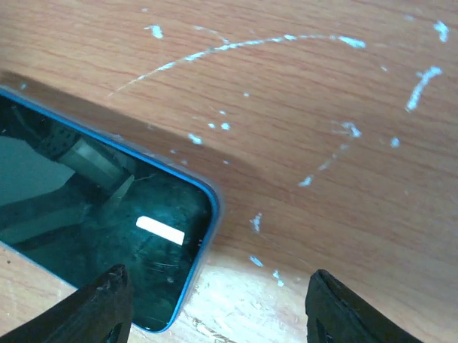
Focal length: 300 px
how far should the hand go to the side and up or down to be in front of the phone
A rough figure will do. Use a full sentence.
To face the phone head-on, the hand should translate 7 cm to the left and 0 cm up.
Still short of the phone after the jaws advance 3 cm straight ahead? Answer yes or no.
yes
